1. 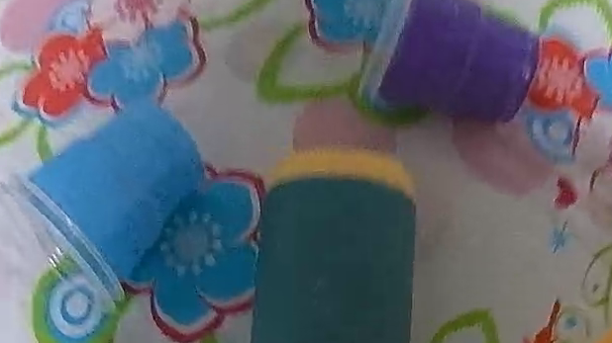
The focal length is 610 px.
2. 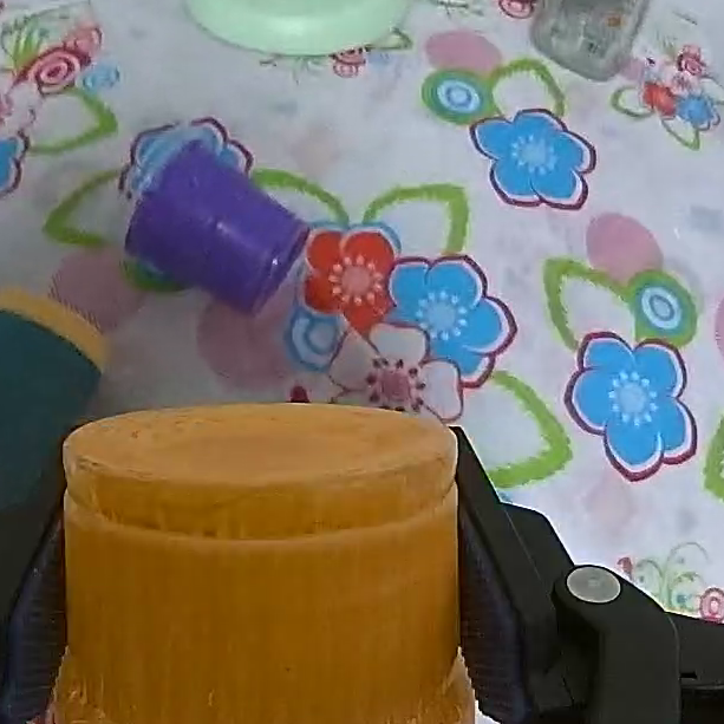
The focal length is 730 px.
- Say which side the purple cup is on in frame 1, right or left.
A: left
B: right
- B
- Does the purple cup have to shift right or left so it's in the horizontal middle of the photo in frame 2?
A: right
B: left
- A
